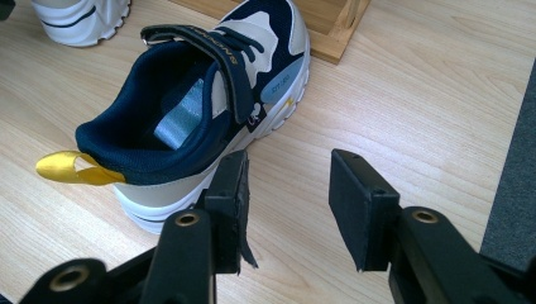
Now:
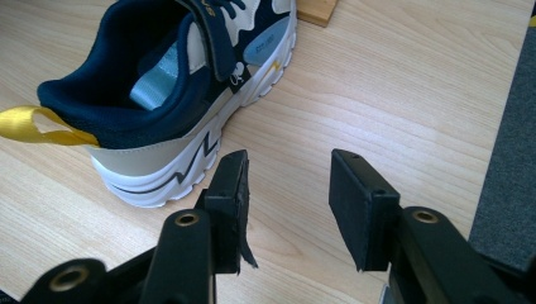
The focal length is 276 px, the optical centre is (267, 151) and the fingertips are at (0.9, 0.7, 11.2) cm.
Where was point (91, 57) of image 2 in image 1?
[121, 97]
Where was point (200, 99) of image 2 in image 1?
[220, 139]
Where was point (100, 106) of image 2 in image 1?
[130, 150]
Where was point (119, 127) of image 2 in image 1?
[147, 169]
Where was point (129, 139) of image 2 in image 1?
[154, 178]
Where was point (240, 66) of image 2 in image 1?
[257, 106]
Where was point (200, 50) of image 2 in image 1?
[222, 96]
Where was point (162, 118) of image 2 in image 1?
[185, 158]
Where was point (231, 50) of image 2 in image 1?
[250, 92]
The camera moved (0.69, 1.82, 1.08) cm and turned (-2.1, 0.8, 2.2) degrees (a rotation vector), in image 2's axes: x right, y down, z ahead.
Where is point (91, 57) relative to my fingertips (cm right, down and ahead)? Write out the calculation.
Match in image 1: (121, 97)
Lens distortion: small
With the camera's turn undone = (121, 97) rotated by (2.1, -0.8, -2.2) degrees = (113, 92)
Disparity in y = 92 - 57 = 35 px
Pixels from centre = 92 - 151 = -59 px
Depth = (focal length * move down - pixels from centre * move ahead) / disparity = (276 * 1.82 - (-59) * 1.08) / 35 = (502.32 - (-63.72)) / 35 = 566.04 / 35 = 16.2 cm
Right of the camera = (x - centre x) * depth / focal length = (91 - 267) * 16.2 / 276 = -10.3 cm
Down from the camera = (y - centre y) * depth / focal length = (57 - 151) * 16.2 / 276 = -5.5 cm
From the fingertips = (right, down, depth) - fingertips = (-10.3, -5.5, 16.2) - (0.9, 0.7, 11.2) = (-11.2, -6.2, 5.0) cm
Between the fingers? no
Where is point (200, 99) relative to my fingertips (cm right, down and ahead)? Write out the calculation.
Match in image 1: (220, 139)
Lens distortion: small
With the camera's turn undone = (220, 139) rotated by (2.1, -0.8, -2.2) degrees = (215, 131)
Disparity in y = 131 - 99 = 32 px
Pixels from centre = 131 - 151 = -20 px
Depth = (focal length * move down - pixels from centre * move ahead) / disparity = (276 * 1.82 - (-20) * 1.08) / 32 = (502.32 - (-21.6)) / 32 = 523.92 / 32 = 16.4 cm
Right of the camera = (x - centre x) * depth / focal length = (200 - 267) * 16.4 / 276 = -4.0 cm
Down from the camera = (y - centre y) * depth / focal length = (99 - 151) * 16.4 / 276 = -3.1 cm
From the fingertips = (right, down, depth) - fingertips = (-4.0, -3.1, 16.4) - (0.9, 0.7, 11.2) = (-4.9, -3.8, 5.2) cm
Between the fingers? no
